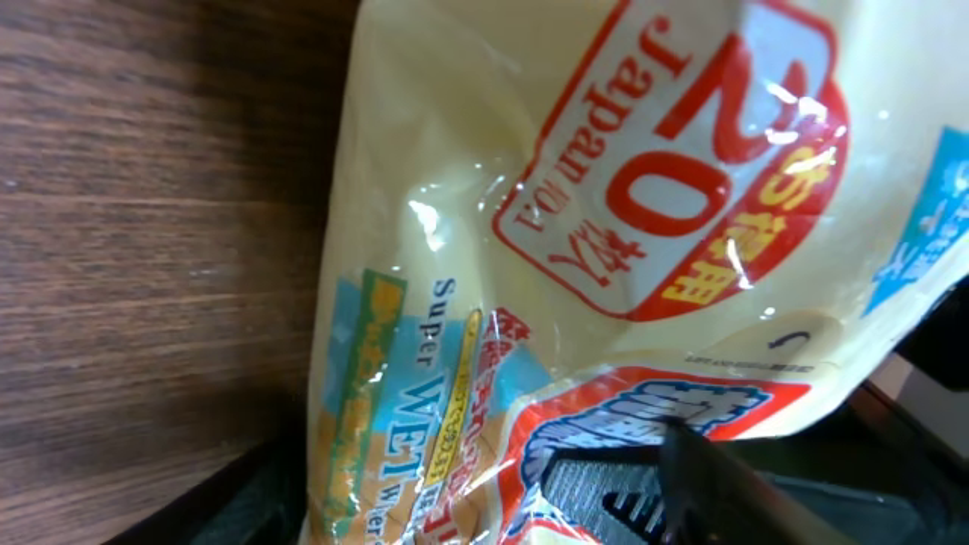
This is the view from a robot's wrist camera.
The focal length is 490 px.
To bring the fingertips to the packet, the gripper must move 2.1 cm right, 5.1 cm up and 1.4 cm back.
